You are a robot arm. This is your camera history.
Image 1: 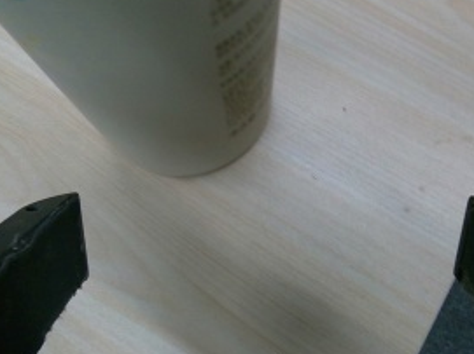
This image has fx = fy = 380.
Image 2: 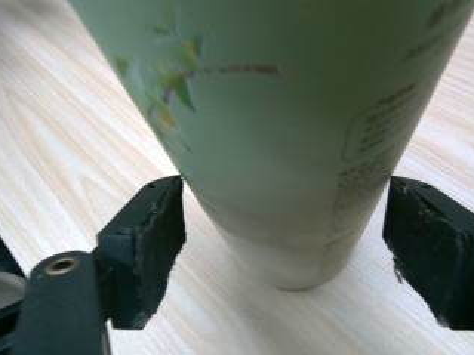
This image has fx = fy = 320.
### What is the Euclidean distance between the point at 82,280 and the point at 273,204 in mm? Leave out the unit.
41

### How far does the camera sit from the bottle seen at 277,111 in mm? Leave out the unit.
47

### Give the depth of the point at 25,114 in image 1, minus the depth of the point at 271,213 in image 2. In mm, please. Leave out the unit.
104

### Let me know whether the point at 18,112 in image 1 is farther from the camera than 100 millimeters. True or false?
True

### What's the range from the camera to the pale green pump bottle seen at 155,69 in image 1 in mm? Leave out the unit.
92

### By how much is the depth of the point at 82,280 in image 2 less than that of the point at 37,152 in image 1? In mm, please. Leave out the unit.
110

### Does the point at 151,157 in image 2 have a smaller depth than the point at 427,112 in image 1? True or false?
False

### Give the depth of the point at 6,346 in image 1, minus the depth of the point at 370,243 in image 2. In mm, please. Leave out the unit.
-123

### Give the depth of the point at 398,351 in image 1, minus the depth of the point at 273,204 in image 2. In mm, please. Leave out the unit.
67

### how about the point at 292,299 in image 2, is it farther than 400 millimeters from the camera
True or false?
False

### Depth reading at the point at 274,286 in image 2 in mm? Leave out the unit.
181

